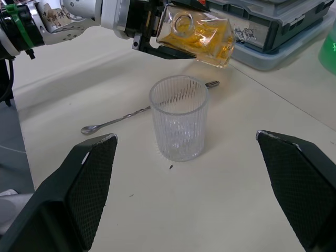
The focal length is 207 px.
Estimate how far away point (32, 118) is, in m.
0.34
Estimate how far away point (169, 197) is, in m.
0.25
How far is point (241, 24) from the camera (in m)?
0.39
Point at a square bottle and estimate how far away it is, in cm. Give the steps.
Pixel: (197, 34)
Edge pixels: (163, 21), (233, 47)
Size in the image = √((233 − 163)² + (47 − 21)²) = 75 px
Physical size ≈ 8.9 cm
Depth = focal length × physical size ÷ size in the image = 207 × 8.9 ÷ 75 = 24.6 cm
